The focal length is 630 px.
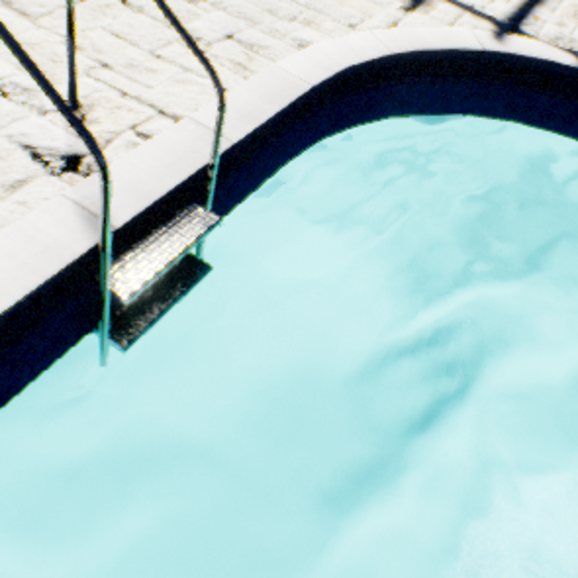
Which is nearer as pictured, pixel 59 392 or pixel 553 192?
pixel 59 392

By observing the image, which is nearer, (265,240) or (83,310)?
(83,310)

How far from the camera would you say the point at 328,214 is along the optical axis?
18.2ft

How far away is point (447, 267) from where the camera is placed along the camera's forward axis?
665cm

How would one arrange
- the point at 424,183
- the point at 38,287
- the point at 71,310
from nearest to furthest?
1. the point at 38,287
2. the point at 71,310
3. the point at 424,183

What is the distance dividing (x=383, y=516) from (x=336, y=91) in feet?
10.2

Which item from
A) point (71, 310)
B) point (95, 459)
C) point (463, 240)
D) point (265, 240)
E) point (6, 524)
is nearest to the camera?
point (71, 310)

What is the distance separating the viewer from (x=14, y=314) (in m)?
2.61

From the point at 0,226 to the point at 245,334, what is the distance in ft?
10.3

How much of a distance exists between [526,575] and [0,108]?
4629 mm

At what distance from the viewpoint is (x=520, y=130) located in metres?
5.38

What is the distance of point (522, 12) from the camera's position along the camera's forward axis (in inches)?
212

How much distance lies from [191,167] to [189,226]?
294mm

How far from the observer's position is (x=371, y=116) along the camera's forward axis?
15.8 feet

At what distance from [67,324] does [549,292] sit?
5297mm

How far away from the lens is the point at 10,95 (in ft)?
10.6

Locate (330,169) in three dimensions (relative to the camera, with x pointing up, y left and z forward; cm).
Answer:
(99, -35, 500)

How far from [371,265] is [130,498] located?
3073mm

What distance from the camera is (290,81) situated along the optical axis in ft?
12.3

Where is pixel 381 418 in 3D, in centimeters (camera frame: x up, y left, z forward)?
(-103, -79, 539)

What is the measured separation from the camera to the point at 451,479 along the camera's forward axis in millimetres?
5170

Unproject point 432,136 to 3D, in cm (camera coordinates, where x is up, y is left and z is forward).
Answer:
(137, -128, 534)

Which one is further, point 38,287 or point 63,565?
point 63,565
